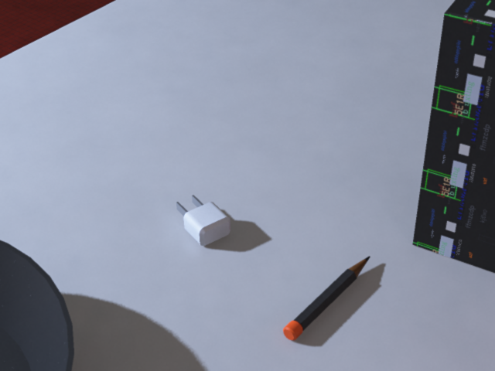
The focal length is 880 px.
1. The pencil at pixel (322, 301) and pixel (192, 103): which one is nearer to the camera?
the pencil at pixel (322, 301)
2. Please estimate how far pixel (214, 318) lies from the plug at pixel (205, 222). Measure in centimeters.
7.4 centimeters
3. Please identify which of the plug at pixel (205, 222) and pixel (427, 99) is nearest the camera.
the plug at pixel (205, 222)
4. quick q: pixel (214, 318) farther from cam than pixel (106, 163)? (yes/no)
no
